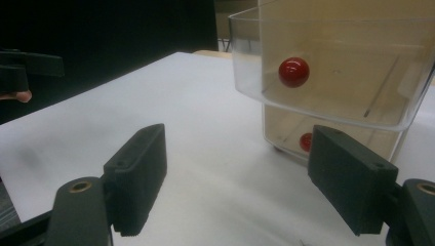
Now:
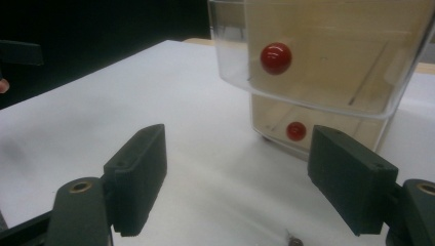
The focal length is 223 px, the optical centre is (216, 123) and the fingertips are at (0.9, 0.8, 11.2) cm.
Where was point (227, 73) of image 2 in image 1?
[242, 85]
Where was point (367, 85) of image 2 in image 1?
[381, 98]
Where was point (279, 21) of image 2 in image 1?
[294, 36]
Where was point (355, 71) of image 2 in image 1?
[370, 84]
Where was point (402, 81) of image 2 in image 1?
[418, 95]
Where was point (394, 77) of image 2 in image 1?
[409, 90]
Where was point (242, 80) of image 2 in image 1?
[257, 92]
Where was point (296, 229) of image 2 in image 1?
[310, 240]
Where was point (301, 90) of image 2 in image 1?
[312, 102]
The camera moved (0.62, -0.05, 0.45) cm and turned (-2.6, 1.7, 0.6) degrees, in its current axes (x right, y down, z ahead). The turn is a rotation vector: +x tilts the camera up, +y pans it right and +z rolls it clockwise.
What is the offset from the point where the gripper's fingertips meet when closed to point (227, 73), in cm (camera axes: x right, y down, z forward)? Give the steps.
Match in image 1: (242, 85)
Lens distortion: small
Corrected for the turn = (242, 85) rotated by (2.6, -1.7, -0.6) degrees = (235, 74)
Parallax in x = 235 − 227 = 8 px, too small to triangulate
Depth ≈ 17.1 cm
Right of the camera = (x − centre x) × depth / focal length = (227 − 216) × 17.1 / 223 = 0.8 cm
Down from the camera = (y − centre y) × depth / focal length = (73 − 123) × 17.1 / 223 = -3.8 cm
Offset = (right, down, depth) − fingertips = (0.8, -3.8, 17.1) − (0.9, 0.8, 11.2) = (-0.1, -4.6, 5.9) cm
Between the fingers? no
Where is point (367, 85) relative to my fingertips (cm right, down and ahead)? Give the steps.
Match in image 1: (381, 98)
Lens distortion: small
Corrected for the turn = (381, 98) rotated by (2.6, -1.7, -0.6) degrees = (372, 87)
Parallax in x = 372 − 367 = 5 px, too small to triangulate
Depth ≈ 11.3 cm
Right of the camera = (x − centre x) × depth / focal length = (367 − 216) × 11.3 / 223 = 7.7 cm
Down from the camera = (y − centre y) × depth / focal length = (85 − 123) × 11.3 / 223 = -1.9 cm
Offset = (right, down, depth) − fingertips = (7.7, -1.9, 11.3) − (0.9, 0.8, 11.2) = (6.8, -2.7, 0.1) cm
Between the fingers? no
